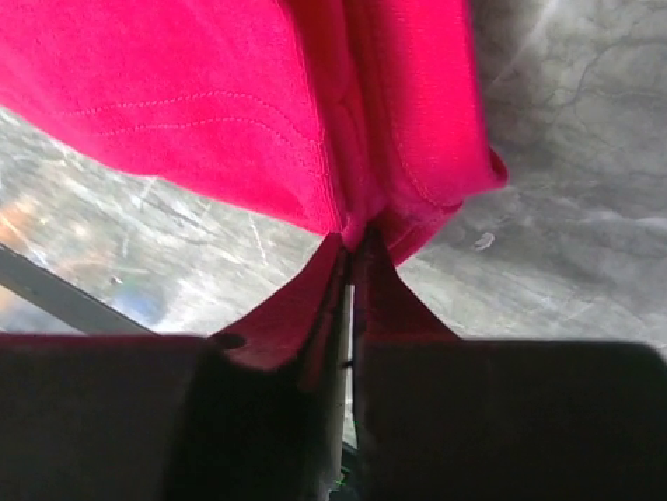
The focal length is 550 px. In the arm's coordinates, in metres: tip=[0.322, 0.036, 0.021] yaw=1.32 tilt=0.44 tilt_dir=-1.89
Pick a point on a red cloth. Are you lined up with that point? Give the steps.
Red cloth: pixel (229, 16)
Spot straight below the gripper: (370, 214)
Offset right in the picture ≈ -0.022 m
Offset up in the picture ≈ 0.067 m
Picture right, in the arm's axes = (cos(yaw), sin(yaw)) = (cos(1.32), sin(1.32)) = (0.248, 0.969)
Picture up, in the arm's axes = (-sin(yaw), cos(yaw)) = (-0.969, 0.248)
Move = offset right · picture right + offset up · picture up = -0.022 · (0.248, 0.969) + 0.067 · (-0.969, 0.248) = (-0.070, -0.005) m
Target = tip + move = (0.322, 0.036) + (-0.070, -0.005) = (0.252, 0.031) m
Distance to move = √((-0.070)² + (-0.005)²) = 0.070 m
Lined up (within 0.02 m)? 0.070 ≥ 0.02, so no
